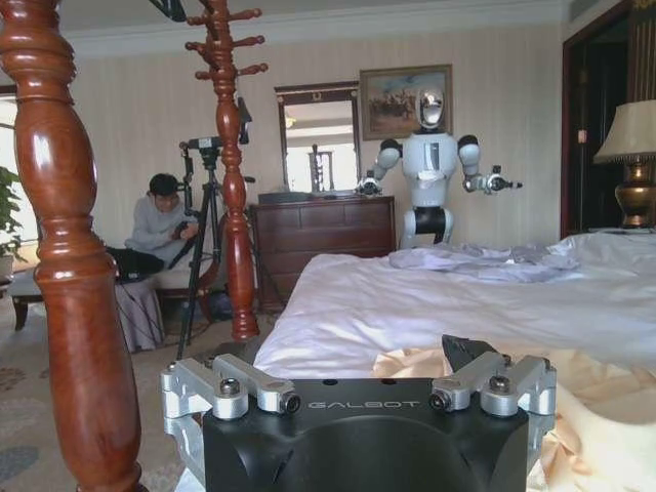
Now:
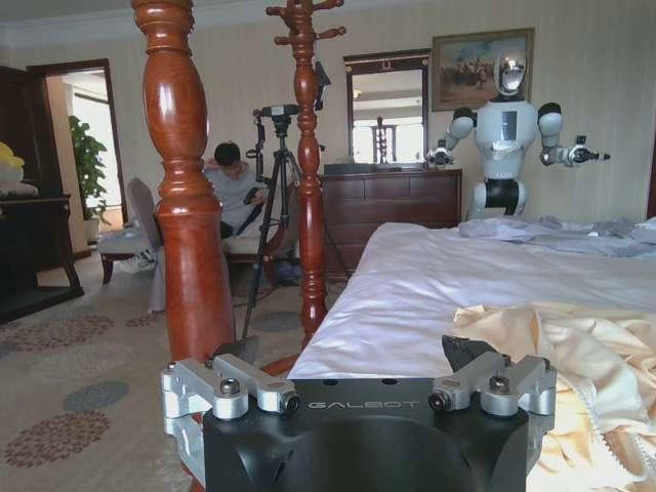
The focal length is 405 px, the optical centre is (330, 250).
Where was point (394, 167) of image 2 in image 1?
[329, 195]
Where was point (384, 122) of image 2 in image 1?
[320, 149]
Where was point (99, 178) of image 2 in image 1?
[13, 212]
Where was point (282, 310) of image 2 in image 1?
[218, 346]
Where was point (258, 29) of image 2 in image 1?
[183, 59]
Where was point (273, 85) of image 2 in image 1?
[203, 115]
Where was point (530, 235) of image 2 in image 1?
[454, 264]
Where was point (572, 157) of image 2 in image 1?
[490, 185]
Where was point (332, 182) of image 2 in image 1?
[268, 212]
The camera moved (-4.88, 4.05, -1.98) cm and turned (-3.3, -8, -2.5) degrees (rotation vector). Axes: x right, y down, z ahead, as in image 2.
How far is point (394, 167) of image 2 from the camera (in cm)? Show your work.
In image 1: (329, 195)
Lens distortion: small
Corrected for the turn = (329, 195) rotated by (3.3, 8, 2.5) degrees = (389, 172)
Disparity in x = 389 - 394 = -5 px, too small to triangulate
Depth by eye ≈ 356.4 cm
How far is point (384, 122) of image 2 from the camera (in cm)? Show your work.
In image 1: (320, 149)
Lens distortion: small
Corrected for the turn = (320, 149) rotated by (3.3, 8, 2.5) degrees = (382, 124)
Disparity in x = 382 - 384 = -2 px, too small to triangulate
Depth by eye ≈ 357.1 cm
